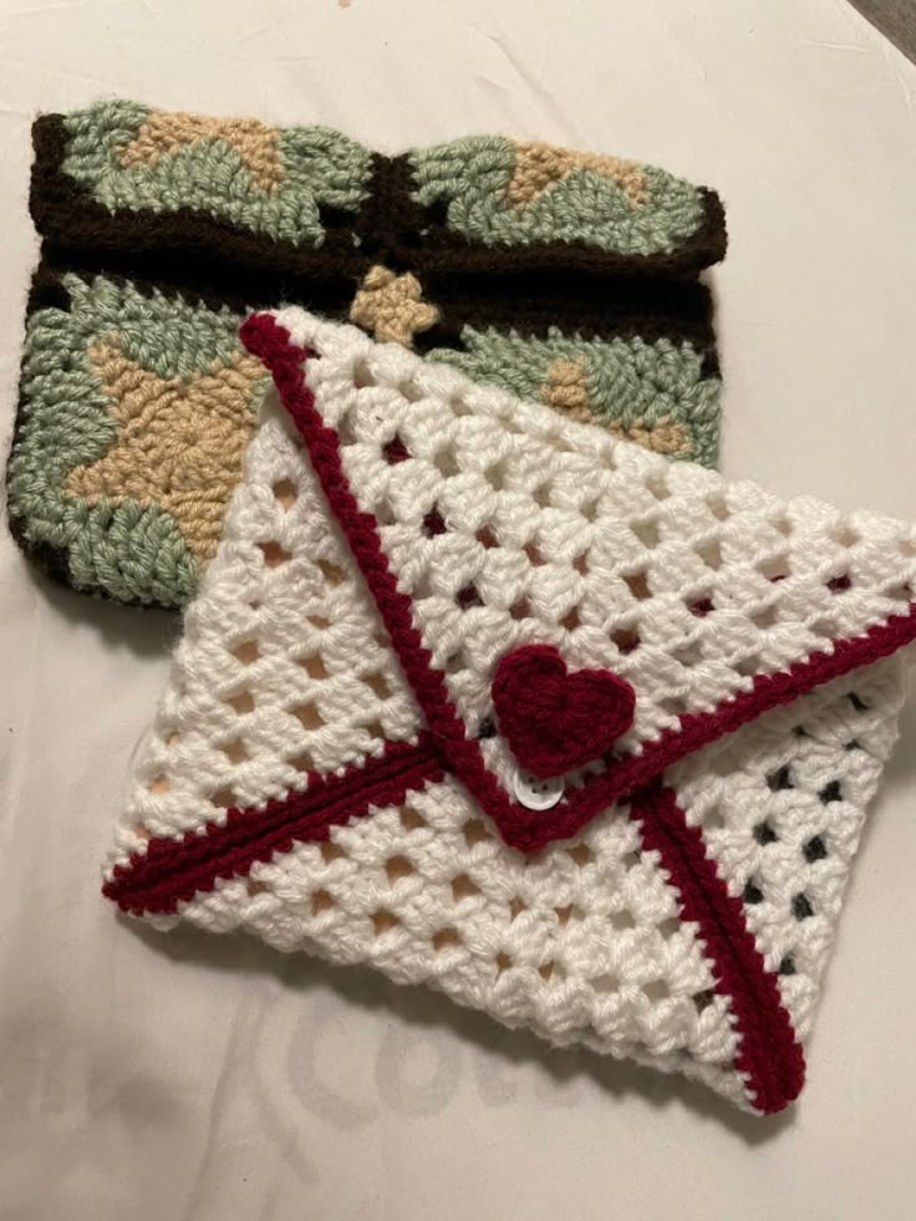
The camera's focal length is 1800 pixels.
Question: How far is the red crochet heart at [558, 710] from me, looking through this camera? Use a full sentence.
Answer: The distance from the camera to the red crochet heart at [558, 710] is 52.8 cm.

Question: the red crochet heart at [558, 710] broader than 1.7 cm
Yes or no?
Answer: yes

